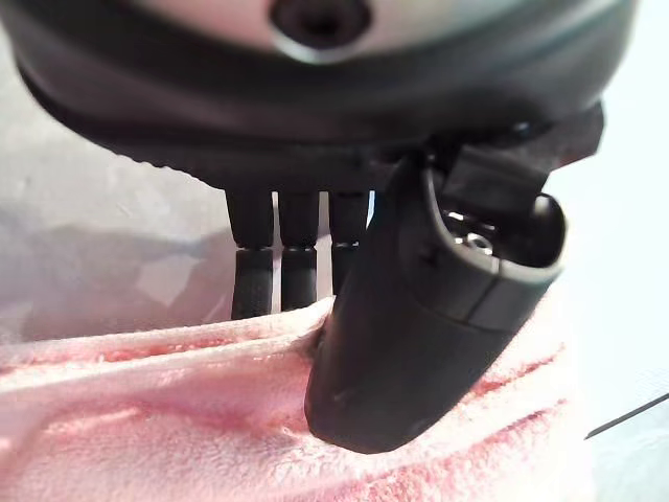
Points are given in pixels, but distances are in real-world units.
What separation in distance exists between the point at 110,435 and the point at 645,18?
390 millimetres

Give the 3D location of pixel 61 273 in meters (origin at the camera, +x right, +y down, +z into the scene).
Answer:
(-0.144, 0.006, 0.165)

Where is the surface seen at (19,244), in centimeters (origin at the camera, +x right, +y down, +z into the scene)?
(-15.9, -0.9, 15.7)

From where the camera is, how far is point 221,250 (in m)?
0.184

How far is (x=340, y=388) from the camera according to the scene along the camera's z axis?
7.4cm

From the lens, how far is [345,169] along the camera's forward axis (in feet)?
0.209

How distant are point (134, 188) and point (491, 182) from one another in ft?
0.576

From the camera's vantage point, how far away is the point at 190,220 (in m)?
0.176

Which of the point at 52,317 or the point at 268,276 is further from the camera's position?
the point at 52,317

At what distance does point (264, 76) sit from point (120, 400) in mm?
107

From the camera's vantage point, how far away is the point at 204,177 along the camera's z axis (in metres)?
0.073

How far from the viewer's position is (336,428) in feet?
0.255

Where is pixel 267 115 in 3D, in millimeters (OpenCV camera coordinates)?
(-11, -23, 49)

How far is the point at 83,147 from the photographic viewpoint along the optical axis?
15.5cm

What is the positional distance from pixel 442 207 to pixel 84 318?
201mm

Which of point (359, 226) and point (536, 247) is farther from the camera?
point (359, 226)

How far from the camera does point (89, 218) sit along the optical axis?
0.163 meters

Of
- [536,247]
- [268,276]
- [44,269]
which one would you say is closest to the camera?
[536,247]

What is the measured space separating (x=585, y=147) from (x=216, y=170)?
6.8 cm

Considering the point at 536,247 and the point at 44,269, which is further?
the point at 44,269

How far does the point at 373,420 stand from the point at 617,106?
0.284 metres

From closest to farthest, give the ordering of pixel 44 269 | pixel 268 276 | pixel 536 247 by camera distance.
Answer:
pixel 536 247
pixel 268 276
pixel 44 269

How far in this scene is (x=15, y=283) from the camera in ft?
0.528
